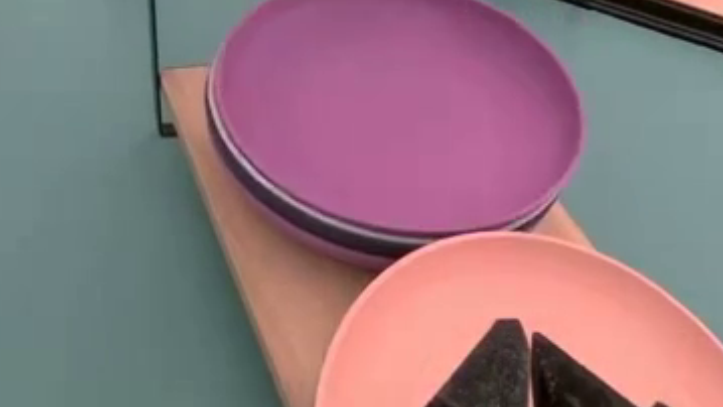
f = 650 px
Q: Kindly provide the distance between the pink plate at pixel <605, 333> and the point at <101, 331>. No need to be exact.
A: 24 centimeters
Q: Kindly provide the distance between the point at <35, 125> and the point at <403, 87>. No need to be exact.
A: 22 centimeters
Q: Kindly provide the distance between the point at <45, 172> and the point at <77, 140>. No need to be exact.
A: 3 centimeters
